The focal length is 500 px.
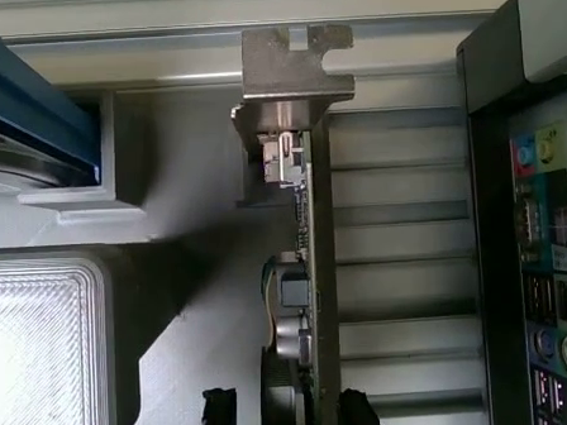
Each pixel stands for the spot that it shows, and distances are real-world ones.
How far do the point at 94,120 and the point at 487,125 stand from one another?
0.481 feet

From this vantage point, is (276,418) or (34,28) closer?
(276,418)

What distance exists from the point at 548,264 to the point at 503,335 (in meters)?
0.034

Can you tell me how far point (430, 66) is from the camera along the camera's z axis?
0.215m

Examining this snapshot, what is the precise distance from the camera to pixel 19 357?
59 mm

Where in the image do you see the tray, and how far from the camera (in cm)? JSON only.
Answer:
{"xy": [8, 358], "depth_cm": 5.9}

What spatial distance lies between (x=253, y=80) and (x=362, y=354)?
0.506 ft

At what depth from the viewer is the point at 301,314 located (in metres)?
0.132

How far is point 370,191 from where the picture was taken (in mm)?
212

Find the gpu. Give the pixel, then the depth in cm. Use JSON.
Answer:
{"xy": [314, 249], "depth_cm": 12.3}

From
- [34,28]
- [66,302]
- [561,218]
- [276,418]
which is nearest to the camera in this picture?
[66,302]

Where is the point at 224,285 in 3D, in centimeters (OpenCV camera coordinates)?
(-2.4, 3.0, 20.1)

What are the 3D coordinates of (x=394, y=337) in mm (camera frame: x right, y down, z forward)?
(46, 52, 211)

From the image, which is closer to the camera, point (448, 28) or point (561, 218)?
point (561, 218)

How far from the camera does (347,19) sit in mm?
215

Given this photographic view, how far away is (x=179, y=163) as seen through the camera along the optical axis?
0.203 metres

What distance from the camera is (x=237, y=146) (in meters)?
0.205

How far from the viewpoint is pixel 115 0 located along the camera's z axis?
0.208 metres

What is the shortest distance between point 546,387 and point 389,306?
6.2 centimetres
